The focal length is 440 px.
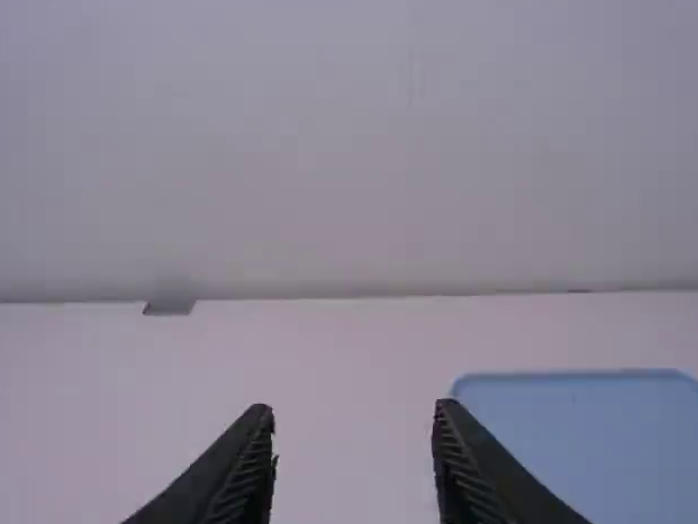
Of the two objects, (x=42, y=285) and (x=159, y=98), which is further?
(x=42, y=285)

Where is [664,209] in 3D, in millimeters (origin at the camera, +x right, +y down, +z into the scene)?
(410, -68, 563)

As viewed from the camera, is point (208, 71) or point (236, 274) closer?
point (208, 71)

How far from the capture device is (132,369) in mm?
503

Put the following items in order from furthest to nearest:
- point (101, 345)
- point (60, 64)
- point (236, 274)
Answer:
point (236, 274), point (101, 345), point (60, 64)

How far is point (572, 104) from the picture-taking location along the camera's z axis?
49.3 cm

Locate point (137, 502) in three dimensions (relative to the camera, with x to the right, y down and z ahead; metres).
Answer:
(-0.180, 0.204, 0.372)

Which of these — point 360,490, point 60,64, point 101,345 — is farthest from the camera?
point 101,345

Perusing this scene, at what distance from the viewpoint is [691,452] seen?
15.68 inches

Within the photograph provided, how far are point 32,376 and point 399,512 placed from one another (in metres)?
0.428

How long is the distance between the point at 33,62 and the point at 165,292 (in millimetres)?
313

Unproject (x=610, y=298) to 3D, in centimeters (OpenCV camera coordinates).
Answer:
(36.2, 5.1, 60.2)

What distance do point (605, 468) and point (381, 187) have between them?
1.223 feet

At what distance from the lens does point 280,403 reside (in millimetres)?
460

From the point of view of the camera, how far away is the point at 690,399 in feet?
1.472

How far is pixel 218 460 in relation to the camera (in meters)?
0.067

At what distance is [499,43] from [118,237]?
1.712 ft

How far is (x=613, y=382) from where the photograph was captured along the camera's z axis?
1.539 ft

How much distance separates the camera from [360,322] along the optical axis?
0.571m

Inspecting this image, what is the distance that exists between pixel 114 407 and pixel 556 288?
1.905 ft

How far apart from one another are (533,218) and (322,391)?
13.63 inches

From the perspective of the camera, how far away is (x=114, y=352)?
0.527 metres
